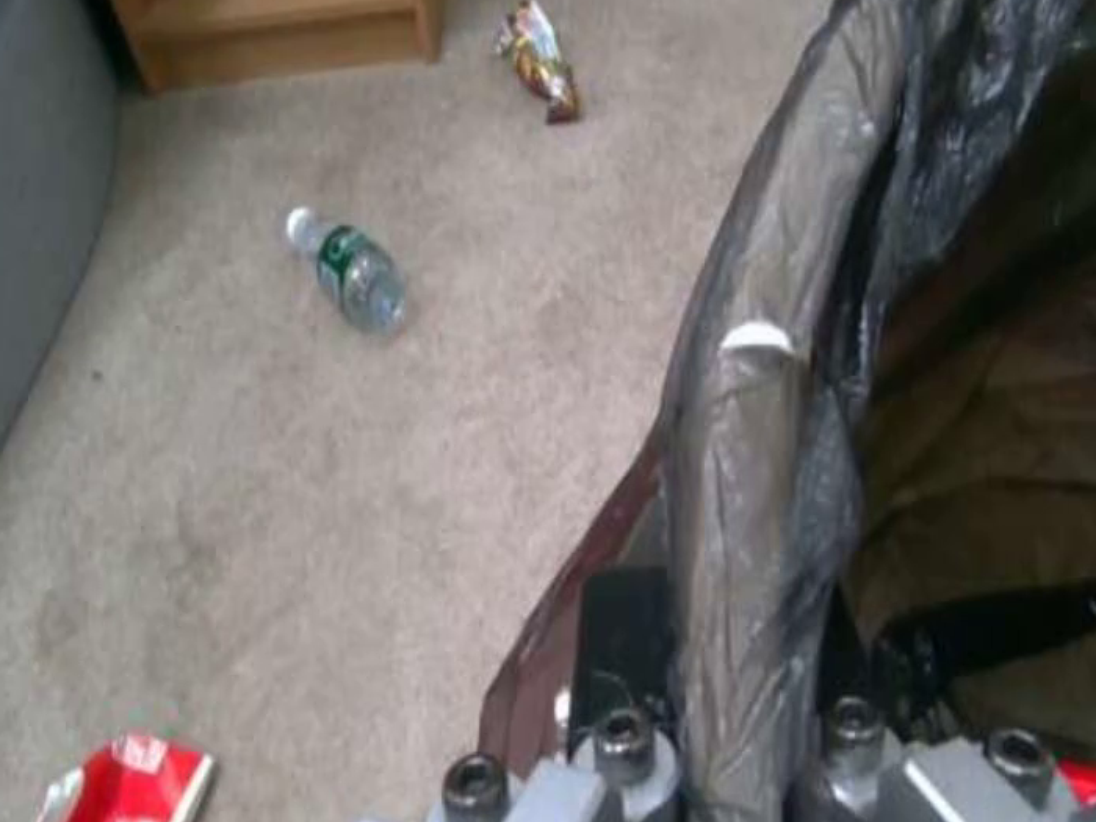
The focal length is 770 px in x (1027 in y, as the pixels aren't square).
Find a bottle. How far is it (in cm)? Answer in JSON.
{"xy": [360, 281], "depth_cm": 71.9}
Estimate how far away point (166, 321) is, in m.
0.77
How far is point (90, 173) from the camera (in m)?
0.84
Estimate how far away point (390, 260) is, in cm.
74.4
